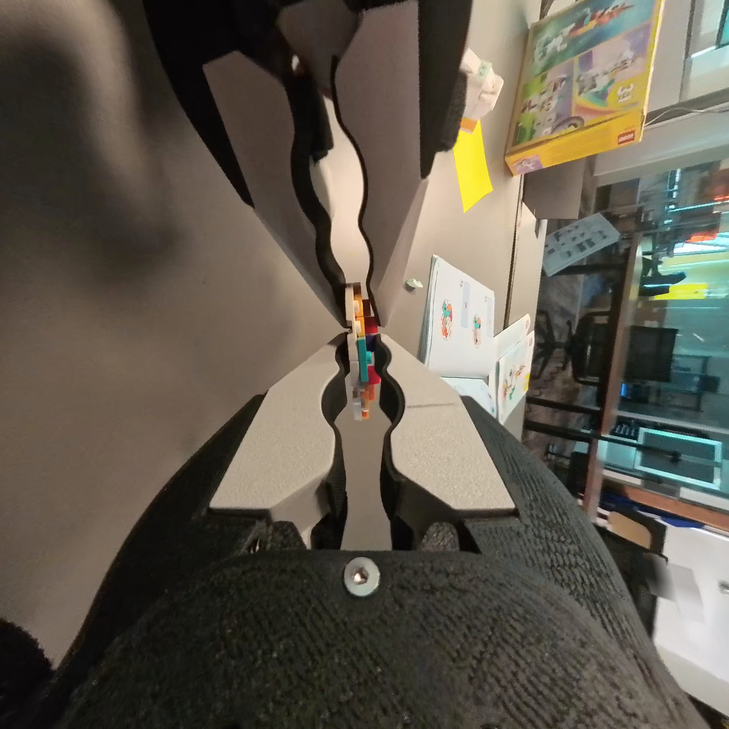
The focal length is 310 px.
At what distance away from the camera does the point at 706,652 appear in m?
4.593

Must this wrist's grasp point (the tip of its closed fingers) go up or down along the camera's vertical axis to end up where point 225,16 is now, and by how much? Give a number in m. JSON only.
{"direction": "up", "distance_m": 0.086}

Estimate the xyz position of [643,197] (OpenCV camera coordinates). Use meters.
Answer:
(4.049, -2.428, 4.441)

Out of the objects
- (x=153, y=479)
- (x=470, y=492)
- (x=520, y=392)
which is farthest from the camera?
(x=520, y=392)

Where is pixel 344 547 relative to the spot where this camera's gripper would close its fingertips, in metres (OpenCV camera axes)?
(-0.017, 0.173, 0.113)

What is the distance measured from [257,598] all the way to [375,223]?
0.110 m

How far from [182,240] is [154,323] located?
4.3 centimetres

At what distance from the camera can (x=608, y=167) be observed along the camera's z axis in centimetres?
404.4

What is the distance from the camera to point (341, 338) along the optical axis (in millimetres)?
128

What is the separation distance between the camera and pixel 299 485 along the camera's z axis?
69mm

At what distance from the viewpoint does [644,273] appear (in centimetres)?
471.7

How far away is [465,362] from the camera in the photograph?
382 mm

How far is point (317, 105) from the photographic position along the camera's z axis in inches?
4.56

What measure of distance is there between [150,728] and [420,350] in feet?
0.996

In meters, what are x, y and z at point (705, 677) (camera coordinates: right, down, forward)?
(5.057, 4.640, 4.534)

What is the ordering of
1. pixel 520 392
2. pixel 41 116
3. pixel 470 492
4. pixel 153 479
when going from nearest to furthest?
1. pixel 470 492
2. pixel 41 116
3. pixel 153 479
4. pixel 520 392

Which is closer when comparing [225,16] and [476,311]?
[225,16]

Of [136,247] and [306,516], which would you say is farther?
[136,247]

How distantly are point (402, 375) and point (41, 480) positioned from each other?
0.500 feet

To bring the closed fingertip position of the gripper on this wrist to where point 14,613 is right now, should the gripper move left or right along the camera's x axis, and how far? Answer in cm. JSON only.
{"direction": "left", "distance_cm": 14.0}

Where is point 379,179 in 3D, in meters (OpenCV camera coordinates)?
(0.005, -0.062, 0.103)

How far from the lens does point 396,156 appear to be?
9.8 cm

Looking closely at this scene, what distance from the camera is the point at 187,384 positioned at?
0.161m

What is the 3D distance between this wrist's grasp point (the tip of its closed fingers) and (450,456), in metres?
0.088

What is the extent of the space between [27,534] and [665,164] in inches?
232.29

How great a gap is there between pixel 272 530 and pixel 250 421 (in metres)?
0.034
